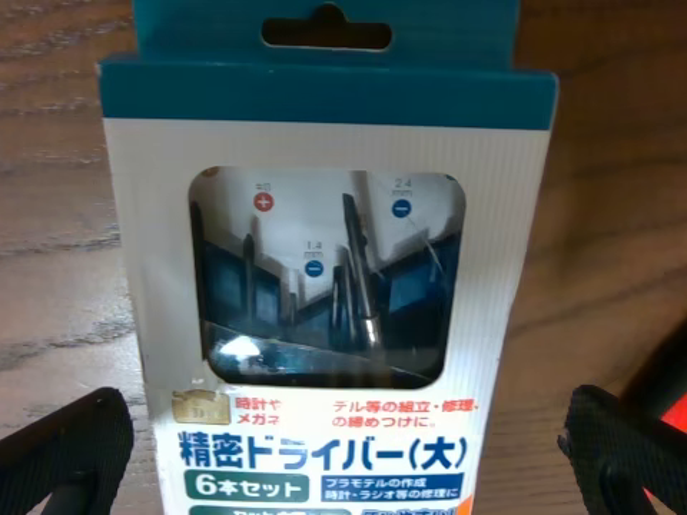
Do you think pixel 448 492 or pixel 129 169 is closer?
pixel 129 169

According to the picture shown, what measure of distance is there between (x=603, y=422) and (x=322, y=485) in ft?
0.198

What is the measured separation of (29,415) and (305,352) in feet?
0.276

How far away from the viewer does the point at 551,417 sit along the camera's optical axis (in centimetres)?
13.2

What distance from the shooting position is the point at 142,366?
3.68 inches

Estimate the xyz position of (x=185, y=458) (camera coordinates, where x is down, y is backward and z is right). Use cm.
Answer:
(4.5, -10.2, -3.5)

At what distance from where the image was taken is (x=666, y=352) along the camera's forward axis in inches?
4.94

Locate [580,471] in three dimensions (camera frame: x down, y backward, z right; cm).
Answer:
(4.2, -9.1, 4.7)

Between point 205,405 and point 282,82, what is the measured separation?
6.6 cm

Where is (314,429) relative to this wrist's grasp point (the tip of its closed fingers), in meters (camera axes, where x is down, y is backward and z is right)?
(0.002, -0.004, -0.005)

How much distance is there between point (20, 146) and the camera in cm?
9.7

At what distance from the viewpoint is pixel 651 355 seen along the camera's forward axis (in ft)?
0.411

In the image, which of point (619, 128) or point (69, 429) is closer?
point (69, 429)

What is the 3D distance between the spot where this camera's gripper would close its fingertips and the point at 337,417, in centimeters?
0.3

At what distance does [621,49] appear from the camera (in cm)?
9.6

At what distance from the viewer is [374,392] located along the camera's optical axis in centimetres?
9.6

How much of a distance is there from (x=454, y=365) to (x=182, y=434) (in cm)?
6.0

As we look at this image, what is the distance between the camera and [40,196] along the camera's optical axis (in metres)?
0.101

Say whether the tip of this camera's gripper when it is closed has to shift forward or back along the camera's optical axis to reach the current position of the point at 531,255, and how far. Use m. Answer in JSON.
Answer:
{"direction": "forward", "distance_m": 0.017}

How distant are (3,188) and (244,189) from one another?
54mm

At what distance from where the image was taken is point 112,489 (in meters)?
0.089

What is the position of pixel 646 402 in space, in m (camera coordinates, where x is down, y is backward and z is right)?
(0.039, -0.123, 0.080)

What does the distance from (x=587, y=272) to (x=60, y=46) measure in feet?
0.418

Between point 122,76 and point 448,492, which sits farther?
point 448,492

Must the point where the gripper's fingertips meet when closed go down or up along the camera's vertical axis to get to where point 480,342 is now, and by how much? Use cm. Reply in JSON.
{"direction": "up", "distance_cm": 1.7}
